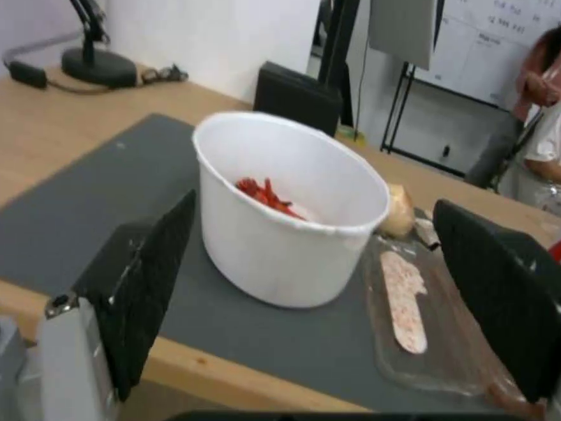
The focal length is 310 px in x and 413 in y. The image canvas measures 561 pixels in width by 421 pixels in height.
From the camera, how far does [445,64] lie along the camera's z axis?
2664 millimetres

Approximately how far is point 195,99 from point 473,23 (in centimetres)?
271.7

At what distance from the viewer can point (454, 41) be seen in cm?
260.1

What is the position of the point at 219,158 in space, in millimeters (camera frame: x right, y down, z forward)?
(-80, -51, 411)

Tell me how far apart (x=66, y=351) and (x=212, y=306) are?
0.24 metres

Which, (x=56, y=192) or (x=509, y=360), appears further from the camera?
(x=56, y=192)

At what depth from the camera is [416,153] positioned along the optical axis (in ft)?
10.05

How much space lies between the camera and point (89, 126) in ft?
1.67

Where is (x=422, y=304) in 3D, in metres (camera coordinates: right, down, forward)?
(0.182, 0.090, 0.390)

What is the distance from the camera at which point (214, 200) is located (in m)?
0.30

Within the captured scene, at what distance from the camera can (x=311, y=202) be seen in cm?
44.7

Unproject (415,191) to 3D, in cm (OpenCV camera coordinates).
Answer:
(31.1, -3.2, 70.0)

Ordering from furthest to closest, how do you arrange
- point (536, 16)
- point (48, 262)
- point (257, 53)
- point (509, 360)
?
1. point (536, 16)
2. point (257, 53)
3. point (48, 262)
4. point (509, 360)

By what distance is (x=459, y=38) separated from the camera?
8.498 ft

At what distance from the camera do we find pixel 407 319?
359 millimetres

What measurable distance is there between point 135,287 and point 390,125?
3.06 meters

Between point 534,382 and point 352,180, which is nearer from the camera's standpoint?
point 534,382

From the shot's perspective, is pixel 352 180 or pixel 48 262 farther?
pixel 352 180

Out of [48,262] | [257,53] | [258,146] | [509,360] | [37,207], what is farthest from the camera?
[257,53]

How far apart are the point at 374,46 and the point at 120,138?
1844 millimetres

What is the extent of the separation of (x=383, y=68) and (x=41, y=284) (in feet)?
9.75

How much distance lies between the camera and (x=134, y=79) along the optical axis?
699mm

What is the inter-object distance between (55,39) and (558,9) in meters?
3.38
